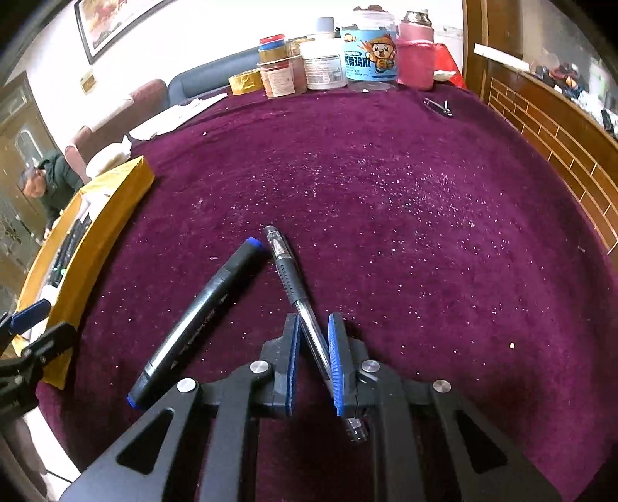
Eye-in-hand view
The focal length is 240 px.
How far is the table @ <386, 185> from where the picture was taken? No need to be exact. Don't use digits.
nineteen centimetres
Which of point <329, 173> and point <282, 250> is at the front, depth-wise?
point <282, 250>
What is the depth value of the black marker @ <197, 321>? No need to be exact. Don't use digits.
thirteen centimetres
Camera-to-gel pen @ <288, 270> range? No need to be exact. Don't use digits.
fifteen centimetres
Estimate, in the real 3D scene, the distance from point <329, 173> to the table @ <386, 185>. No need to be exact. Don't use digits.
five centimetres
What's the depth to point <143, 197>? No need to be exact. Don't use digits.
twenty-six centimetres
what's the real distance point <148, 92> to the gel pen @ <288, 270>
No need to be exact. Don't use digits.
one hundred ninety-seven centimetres
